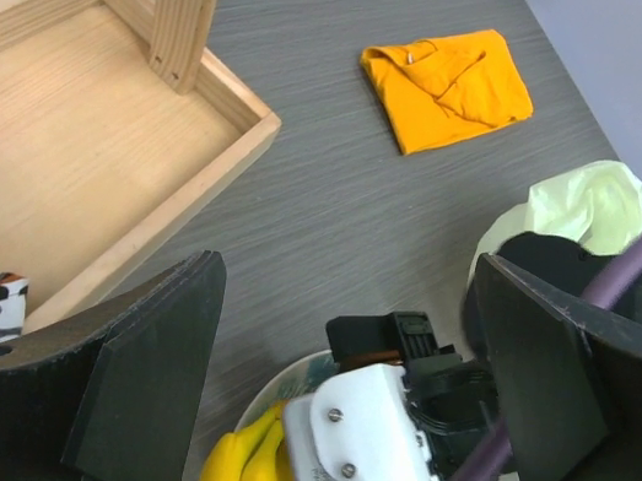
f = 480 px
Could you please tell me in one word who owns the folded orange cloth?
Unknown

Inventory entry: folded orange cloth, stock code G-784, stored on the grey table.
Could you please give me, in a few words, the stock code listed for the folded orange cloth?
Stock code G-784

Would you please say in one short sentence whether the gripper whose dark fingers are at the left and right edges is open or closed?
The gripper is open.

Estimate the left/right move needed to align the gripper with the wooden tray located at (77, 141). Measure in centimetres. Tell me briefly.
Probably 24.5cm left.

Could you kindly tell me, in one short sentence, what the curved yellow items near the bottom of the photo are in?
The curved yellow items are in a round, pale bowl.

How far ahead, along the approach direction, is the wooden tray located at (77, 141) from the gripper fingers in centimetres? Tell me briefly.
About 23.4cm.

